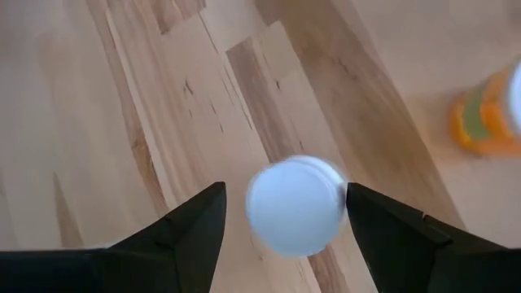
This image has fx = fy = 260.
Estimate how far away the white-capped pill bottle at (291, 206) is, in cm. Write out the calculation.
Actual size ≈ 3.5 cm
Endpoints: (246, 206), (346, 206)
Apparent size = 346 − 246 = 100 px
Distance from the camera = focal length × actual size ÷ apparent size = 260 × 3.5 ÷ 100 = 9.1 cm
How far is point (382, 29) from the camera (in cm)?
15.7
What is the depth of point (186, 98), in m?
0.199
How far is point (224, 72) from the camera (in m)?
0.189
